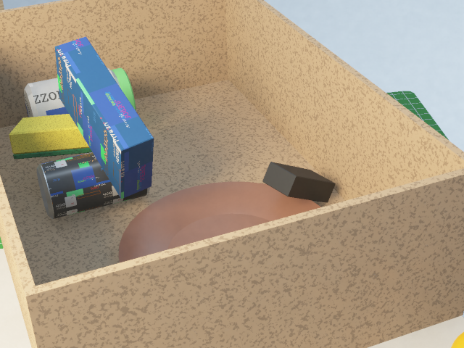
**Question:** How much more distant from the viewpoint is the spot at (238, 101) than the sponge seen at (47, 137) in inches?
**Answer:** 9.0

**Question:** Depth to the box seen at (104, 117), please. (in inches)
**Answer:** 33.6

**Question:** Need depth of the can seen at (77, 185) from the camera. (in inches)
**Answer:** 36.3

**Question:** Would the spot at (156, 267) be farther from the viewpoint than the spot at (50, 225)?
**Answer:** No.

